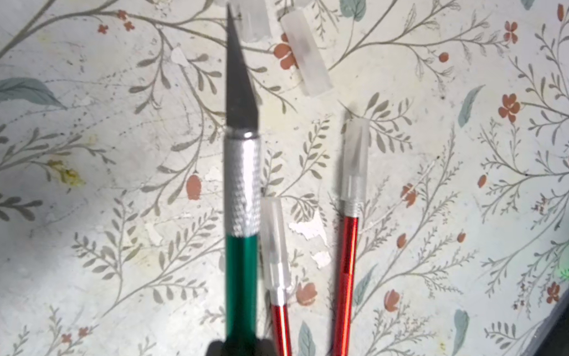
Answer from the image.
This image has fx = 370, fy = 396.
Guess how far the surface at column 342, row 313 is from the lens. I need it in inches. 8.0
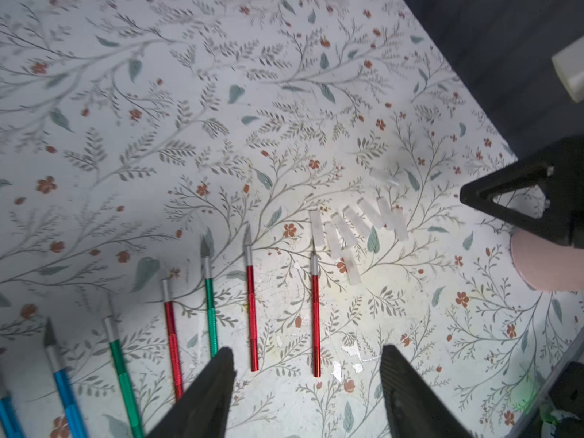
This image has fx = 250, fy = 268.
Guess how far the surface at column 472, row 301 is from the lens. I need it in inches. 12.0
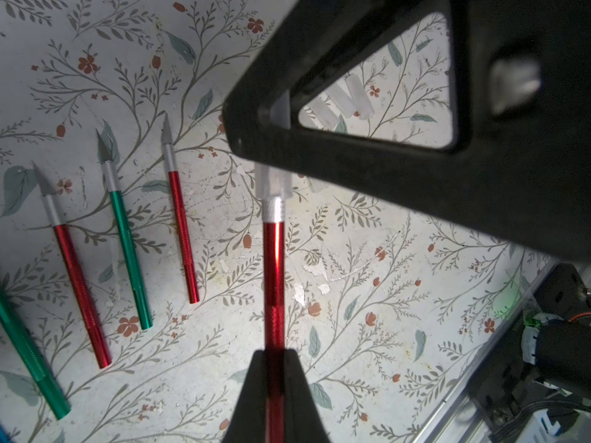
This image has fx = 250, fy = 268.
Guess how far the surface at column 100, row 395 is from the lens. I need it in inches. 6.2
